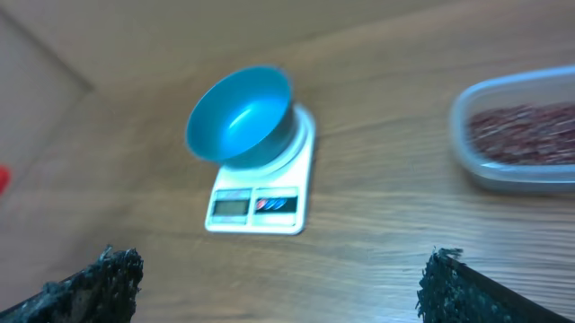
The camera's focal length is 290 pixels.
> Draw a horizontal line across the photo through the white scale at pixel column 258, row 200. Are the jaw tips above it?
No.
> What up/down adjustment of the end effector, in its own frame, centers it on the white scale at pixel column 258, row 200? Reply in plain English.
Move 0.152 metres down.
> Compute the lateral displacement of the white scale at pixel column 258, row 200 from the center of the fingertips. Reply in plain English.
Looks like 0.040 metres to the left.
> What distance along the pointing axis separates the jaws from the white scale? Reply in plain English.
0.280 metres along the approach axis.
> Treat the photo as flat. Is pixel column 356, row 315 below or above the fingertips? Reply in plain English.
Pixel column 356, row 315 appears below the fingertips in the photo.
